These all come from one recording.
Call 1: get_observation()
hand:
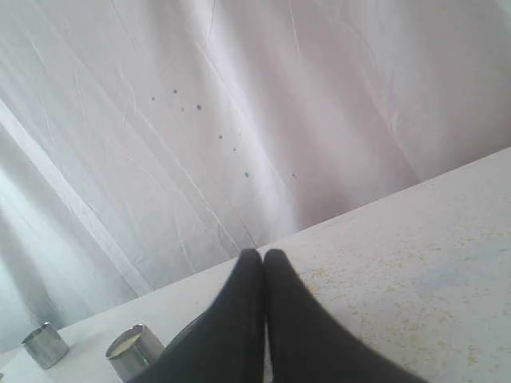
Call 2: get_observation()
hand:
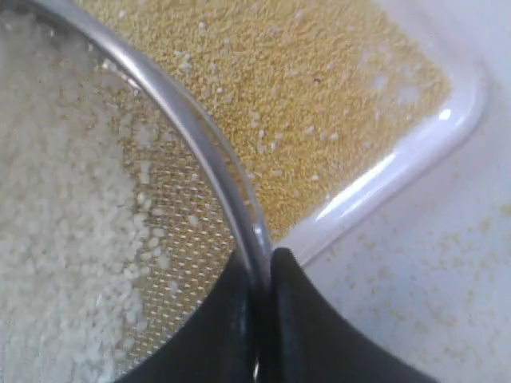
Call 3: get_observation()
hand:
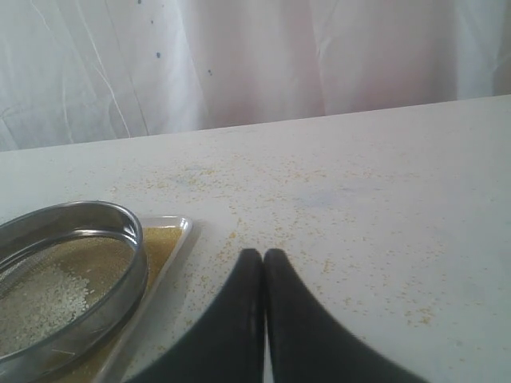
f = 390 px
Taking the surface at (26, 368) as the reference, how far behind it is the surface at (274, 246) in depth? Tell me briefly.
About 0.120 meters.
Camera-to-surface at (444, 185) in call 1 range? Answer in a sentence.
The camera is 0.656 meters from the surface at (444, 185) in call 1.
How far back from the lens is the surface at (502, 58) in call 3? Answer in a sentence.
Its depth is about 0.699 meters.
